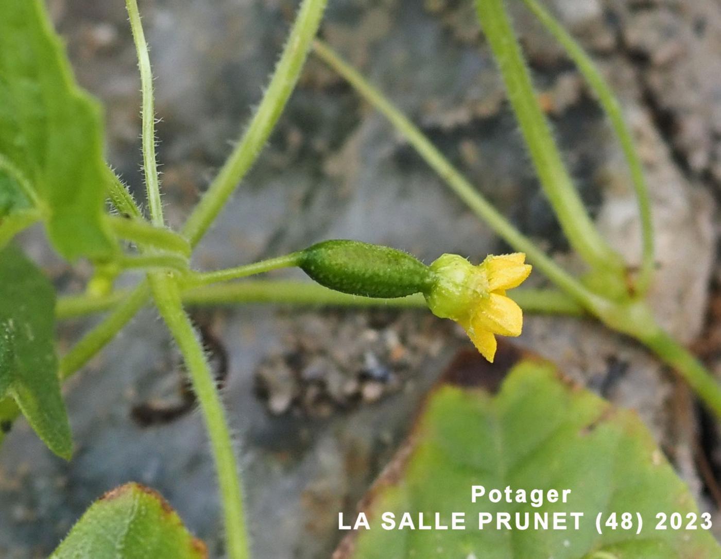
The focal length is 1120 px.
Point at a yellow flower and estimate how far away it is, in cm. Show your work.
Pixel: (479, 295)
Edge pixels: (435, 261), (520, 329)
Size in the image = sqrt((520 - 435)^2 + (329 - 261)^2) = 109 px
Actual size ≈ 1.6 cm
Distance = focal length * actual size / size in the image = 1120 * 1.6 / 109 = 16.4 cm
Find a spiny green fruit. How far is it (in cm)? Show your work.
Pixel: (365, 269)
Edge pixels: (300, 259), (432, 279)
Size in the image = sqrt((432 - 300)^2 + (279 - 259)^2) = 134 px
Actual size ≈ 2.0 cm
Distance = focal length * actual size / size in the image = 1120 * 2.0 / 134 = 16.7 cm
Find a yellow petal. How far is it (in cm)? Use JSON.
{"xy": [498, 316], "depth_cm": 16.9}
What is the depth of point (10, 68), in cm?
13.3
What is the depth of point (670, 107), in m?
0.244
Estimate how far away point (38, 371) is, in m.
0.166
